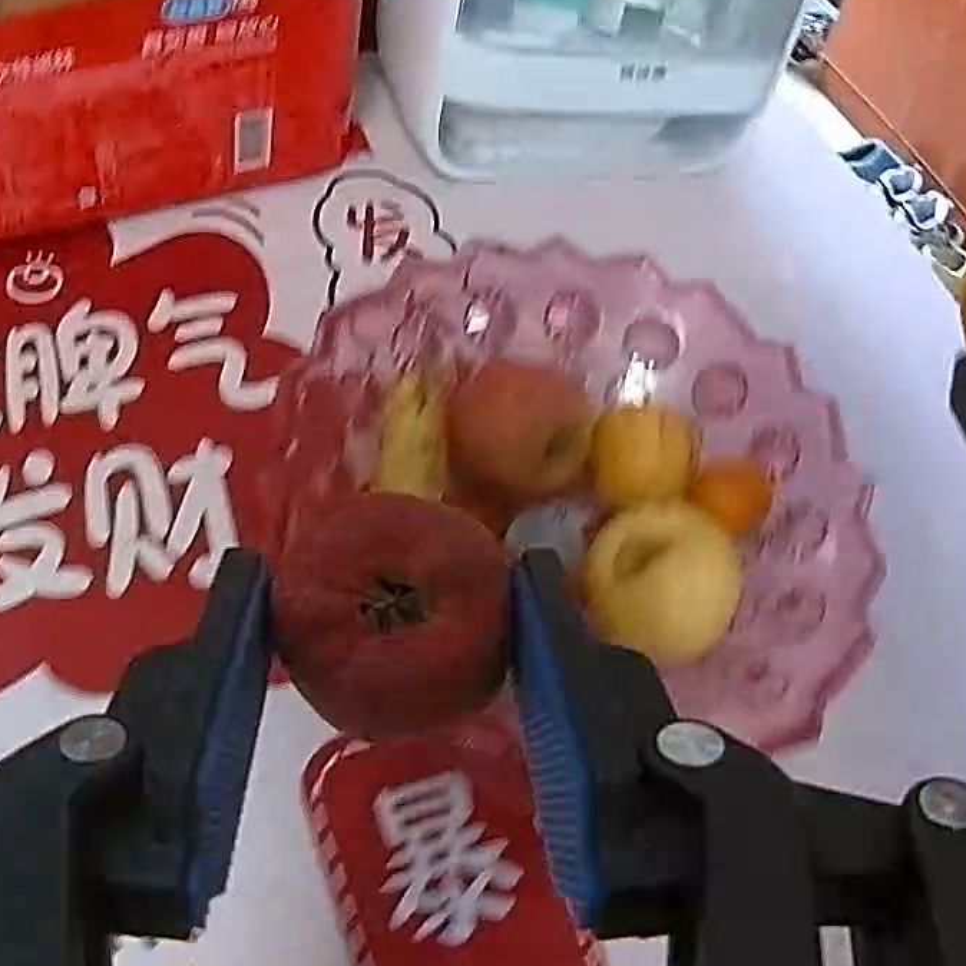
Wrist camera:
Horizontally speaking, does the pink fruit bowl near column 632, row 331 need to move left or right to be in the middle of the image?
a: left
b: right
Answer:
a: left
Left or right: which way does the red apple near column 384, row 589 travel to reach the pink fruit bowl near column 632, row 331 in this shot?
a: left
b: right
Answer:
b: right
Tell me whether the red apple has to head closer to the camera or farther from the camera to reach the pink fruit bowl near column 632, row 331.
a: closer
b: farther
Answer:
b: farther
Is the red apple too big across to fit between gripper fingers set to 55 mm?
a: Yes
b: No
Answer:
b: No
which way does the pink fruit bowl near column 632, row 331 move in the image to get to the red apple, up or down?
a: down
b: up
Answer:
a: down
